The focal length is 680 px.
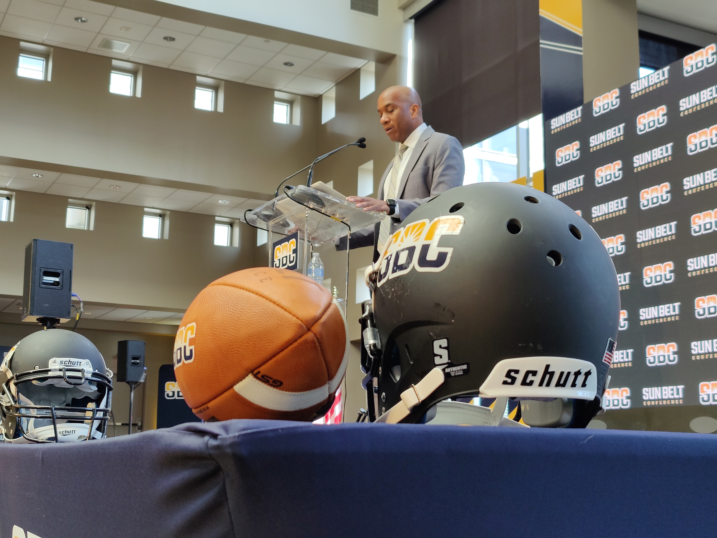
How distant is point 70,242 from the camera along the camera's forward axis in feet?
34.3

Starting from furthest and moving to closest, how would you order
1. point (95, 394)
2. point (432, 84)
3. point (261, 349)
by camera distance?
point (432, 84) → point (95, 394) → point (261, 349)

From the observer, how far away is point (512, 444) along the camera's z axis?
0.56 metres

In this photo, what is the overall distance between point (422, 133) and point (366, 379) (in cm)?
141

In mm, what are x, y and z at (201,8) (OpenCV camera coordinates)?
(-1795, -2981, 7734)

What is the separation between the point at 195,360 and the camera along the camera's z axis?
0.95m

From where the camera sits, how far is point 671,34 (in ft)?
24.2

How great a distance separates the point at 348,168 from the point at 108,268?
4.65 meters

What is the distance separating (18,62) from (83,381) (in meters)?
9.09

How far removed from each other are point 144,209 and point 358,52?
5.43 metres

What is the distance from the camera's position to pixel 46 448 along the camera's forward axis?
77 centimetres

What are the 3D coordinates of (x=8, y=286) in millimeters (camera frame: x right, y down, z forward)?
(-5499, 278, 10625)

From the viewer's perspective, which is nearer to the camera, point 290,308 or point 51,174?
point 290,308

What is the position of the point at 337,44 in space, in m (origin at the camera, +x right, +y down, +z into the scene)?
(-0.27, -2.86, 8.59)

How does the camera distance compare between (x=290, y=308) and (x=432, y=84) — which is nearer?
(x=290, y=308)

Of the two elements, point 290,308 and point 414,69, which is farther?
point 414,69

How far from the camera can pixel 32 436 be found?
218cm

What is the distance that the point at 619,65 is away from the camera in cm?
644

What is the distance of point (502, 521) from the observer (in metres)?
0.56

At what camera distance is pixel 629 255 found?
169 inches

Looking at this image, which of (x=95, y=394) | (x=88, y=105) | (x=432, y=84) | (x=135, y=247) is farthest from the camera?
(x=135, y=247)

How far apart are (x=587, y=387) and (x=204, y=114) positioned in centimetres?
1039

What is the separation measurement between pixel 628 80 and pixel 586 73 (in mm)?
507
